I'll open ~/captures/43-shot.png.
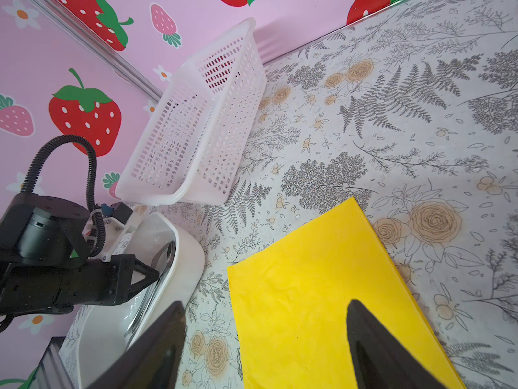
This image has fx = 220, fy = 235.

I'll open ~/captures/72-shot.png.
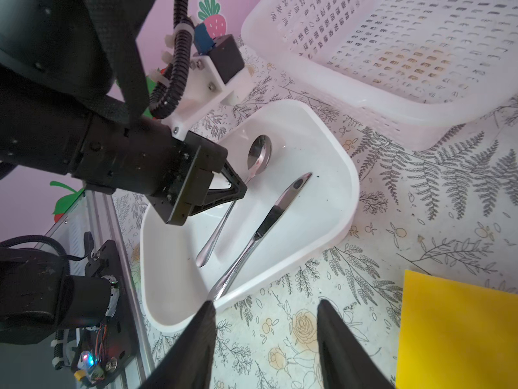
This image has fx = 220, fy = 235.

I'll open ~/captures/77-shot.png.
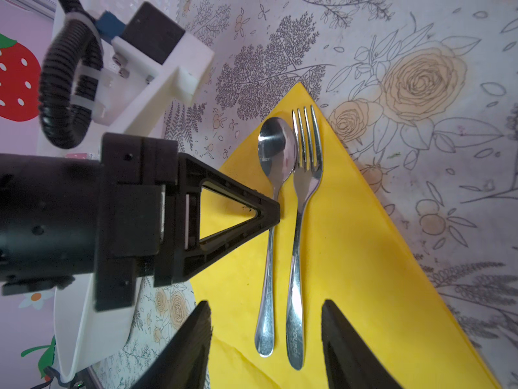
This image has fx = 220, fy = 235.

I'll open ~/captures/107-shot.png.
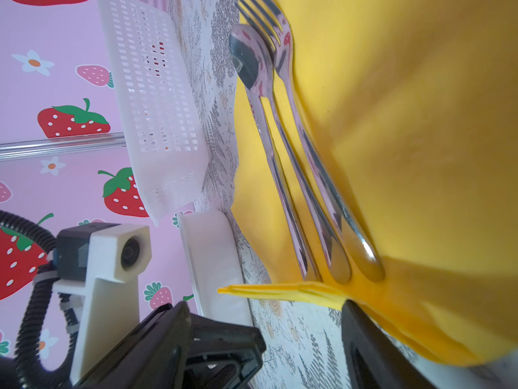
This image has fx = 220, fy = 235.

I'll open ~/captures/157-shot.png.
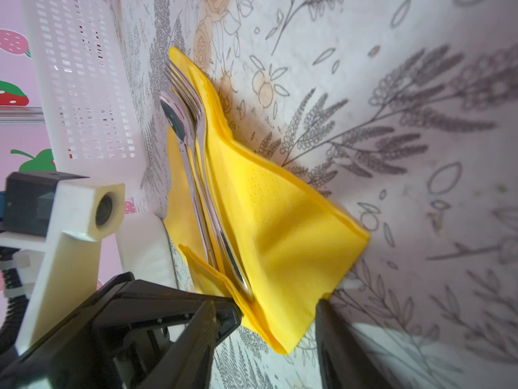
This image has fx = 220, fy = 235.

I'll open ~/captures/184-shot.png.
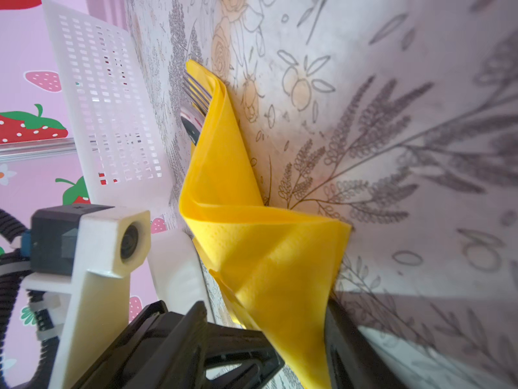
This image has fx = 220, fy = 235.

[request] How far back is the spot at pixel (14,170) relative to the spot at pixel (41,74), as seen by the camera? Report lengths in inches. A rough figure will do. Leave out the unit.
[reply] 6
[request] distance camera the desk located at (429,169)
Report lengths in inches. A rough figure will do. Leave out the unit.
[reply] 2
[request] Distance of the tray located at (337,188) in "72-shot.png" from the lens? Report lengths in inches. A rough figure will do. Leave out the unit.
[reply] 9
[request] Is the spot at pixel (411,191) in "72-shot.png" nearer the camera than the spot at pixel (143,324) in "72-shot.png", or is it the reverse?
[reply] spot at pixel (411,191) in "72-shot.png"
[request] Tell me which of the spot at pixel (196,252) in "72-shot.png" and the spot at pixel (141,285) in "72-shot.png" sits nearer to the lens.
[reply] spot at pixel (141,285) in "72-shot.png"
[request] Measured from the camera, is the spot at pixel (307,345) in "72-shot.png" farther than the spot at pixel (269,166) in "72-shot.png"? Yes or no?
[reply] no
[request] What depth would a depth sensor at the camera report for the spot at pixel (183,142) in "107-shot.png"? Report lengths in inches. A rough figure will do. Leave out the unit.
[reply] 13
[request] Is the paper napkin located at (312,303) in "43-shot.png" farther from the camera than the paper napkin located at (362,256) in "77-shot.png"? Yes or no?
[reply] yes
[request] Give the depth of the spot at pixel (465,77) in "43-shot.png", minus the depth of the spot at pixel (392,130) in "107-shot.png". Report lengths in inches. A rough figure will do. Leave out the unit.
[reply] 6
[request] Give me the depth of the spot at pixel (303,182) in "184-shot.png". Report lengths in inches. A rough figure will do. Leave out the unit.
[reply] 4
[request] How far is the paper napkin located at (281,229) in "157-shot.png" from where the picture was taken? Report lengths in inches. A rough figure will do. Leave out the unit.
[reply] 4
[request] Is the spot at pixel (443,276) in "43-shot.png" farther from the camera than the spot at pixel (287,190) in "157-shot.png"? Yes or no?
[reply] yes
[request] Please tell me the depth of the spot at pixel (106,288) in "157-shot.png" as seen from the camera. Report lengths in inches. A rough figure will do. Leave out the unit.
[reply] 7
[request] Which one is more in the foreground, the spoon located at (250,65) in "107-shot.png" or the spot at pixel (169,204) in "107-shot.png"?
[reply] spoon located at (250,65) in "107-shot.png"
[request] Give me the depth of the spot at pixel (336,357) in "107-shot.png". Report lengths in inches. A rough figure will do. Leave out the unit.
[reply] 6
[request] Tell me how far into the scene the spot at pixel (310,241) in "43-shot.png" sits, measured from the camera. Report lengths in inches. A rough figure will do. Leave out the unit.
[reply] 10
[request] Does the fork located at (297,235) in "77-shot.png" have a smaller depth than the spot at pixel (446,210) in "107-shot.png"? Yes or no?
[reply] no
